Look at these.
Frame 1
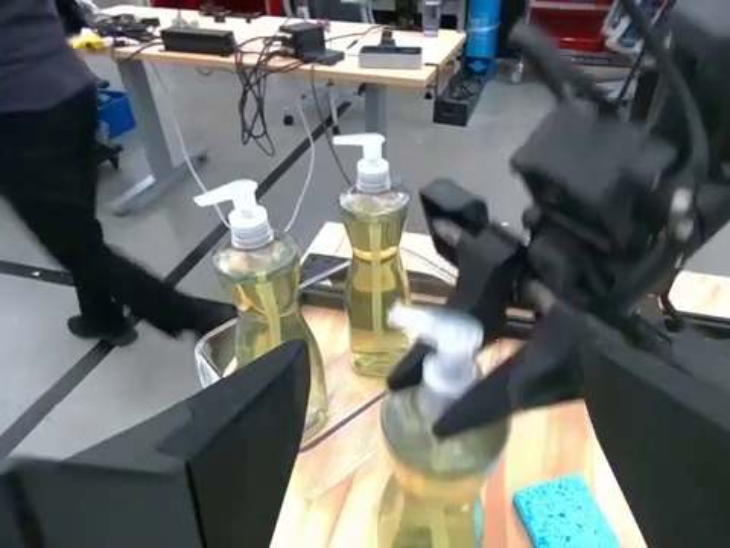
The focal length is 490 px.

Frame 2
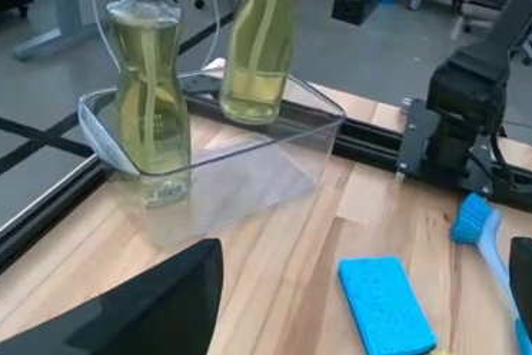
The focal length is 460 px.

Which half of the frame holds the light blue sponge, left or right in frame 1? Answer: right
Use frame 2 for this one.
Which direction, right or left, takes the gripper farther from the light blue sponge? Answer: left
